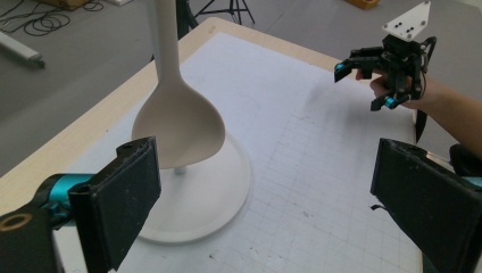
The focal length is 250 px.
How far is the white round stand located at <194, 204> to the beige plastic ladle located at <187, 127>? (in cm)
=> 13.5 cm.
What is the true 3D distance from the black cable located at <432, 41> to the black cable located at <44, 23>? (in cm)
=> 212.7 cm.
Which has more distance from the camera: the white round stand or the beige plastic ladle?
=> The white round stand.
